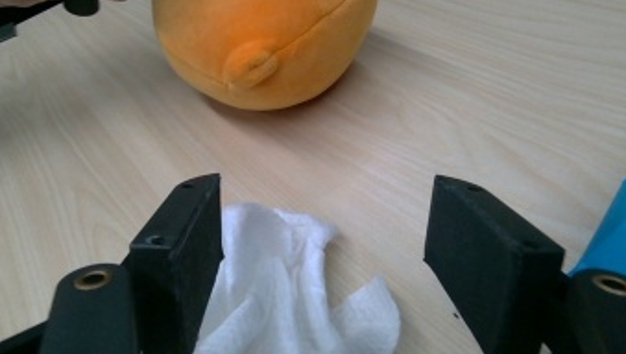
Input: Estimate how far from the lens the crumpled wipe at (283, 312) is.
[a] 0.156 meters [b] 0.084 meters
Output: [a]
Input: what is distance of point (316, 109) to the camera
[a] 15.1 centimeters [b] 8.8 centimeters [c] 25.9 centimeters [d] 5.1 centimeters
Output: [c]
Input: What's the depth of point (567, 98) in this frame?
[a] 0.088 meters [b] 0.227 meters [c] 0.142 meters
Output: [b]
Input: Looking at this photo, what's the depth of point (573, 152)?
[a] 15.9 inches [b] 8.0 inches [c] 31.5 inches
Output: [b]
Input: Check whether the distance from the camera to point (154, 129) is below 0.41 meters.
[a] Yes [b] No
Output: [a]
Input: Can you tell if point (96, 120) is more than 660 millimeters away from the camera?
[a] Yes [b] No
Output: [b]
